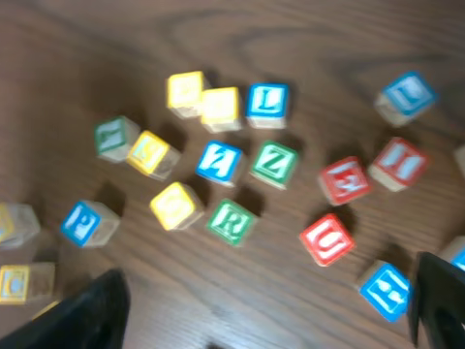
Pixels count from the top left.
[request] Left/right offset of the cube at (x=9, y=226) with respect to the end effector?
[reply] 23.1 cm to the left
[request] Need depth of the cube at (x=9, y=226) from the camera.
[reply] 28.4 cm
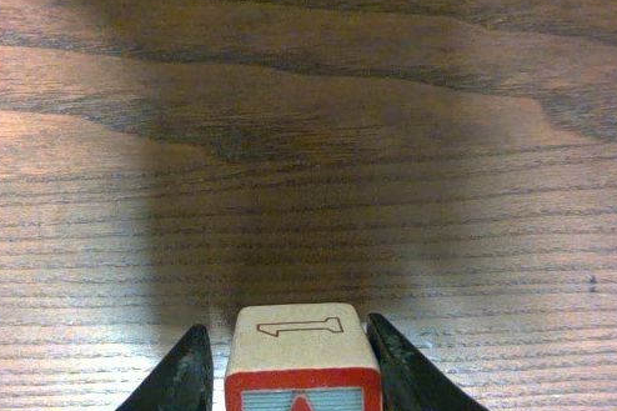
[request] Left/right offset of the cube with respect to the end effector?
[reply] 0.5 cm to the right
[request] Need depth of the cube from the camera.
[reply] 7.4 cm
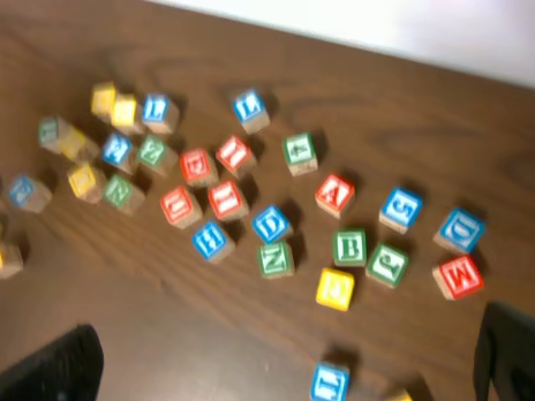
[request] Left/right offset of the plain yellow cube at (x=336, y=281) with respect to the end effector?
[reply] 5.3 cm to the right
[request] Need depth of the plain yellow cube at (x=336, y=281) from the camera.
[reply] 35.1 cm
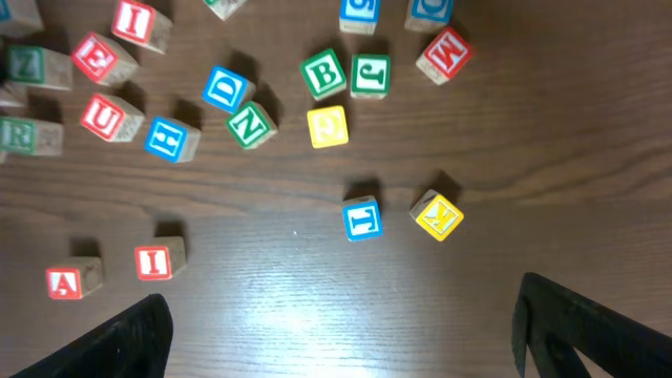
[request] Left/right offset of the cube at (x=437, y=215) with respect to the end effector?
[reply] 8.7 cm to the right
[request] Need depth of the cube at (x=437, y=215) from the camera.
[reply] 28.8 cm
